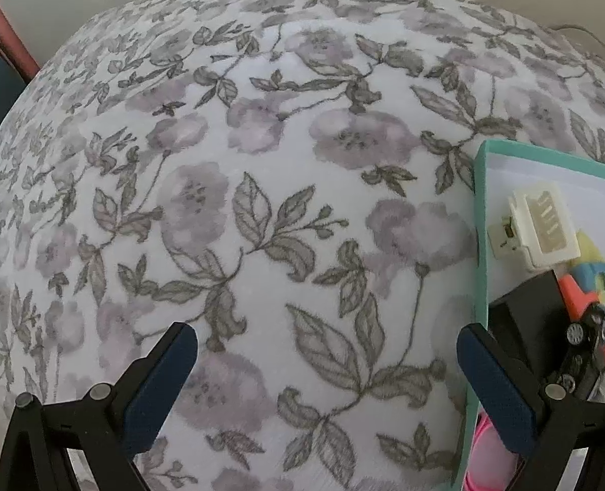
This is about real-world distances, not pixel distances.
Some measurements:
Point column 135, row 267 and point column 411, row 281 sit about 19.1 cm from each other.
The estimated depth of point column 427, row 229 from the camera is 18.1 cm.
Between point column 242, row 429 and point column 461, row 223, the distance is 18.5 cm.
The depth of point column 135, row 267 minus the depth of point column 461, row 223 comes out to 3.1 cm.
